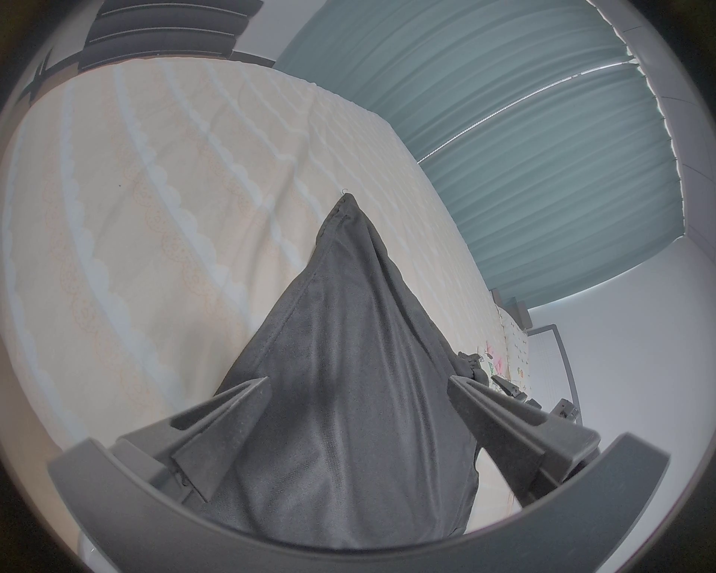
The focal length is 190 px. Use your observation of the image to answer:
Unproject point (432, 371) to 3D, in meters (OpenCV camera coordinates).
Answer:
(0.121, 0.137, 0.281)

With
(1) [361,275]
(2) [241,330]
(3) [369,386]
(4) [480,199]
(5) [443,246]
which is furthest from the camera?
(4) [480,199]

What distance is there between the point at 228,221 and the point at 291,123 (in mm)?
246

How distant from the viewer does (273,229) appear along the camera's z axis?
0.566ft

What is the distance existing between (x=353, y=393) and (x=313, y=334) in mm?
68

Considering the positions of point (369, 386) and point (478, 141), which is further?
point (478, 141)

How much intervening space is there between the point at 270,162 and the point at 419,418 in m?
0.381

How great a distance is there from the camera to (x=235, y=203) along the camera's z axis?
0.497 feet

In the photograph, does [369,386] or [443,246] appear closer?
[369,386]

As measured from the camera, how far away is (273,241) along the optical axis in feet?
0.554

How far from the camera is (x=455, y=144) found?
1.092m

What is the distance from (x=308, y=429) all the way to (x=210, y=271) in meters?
0.142

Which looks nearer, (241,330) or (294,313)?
(241,330)

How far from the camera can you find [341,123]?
16.40 inches

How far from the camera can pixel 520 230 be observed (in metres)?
1.227

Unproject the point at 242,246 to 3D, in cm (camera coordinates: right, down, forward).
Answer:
(-9.5, -3.3, 14.5)

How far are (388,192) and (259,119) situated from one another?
0.309m

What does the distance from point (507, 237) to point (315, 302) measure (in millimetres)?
1753

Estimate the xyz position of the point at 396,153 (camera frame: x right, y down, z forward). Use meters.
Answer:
(0.161, -0.541, 0.690)

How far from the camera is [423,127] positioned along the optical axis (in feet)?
3.630

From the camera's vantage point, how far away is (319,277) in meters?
0.190

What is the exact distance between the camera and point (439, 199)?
1.013m

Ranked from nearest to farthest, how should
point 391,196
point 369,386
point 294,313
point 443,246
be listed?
1. point 294,313
2. point 369,386
3. point 391,196
4. point 443,246
